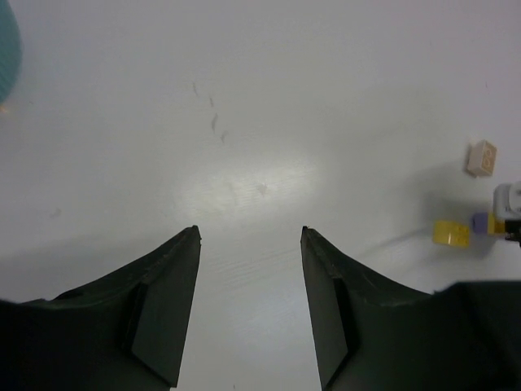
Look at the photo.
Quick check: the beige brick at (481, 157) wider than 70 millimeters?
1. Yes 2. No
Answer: 2
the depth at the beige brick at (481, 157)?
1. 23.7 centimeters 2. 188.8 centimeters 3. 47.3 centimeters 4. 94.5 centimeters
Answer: 3
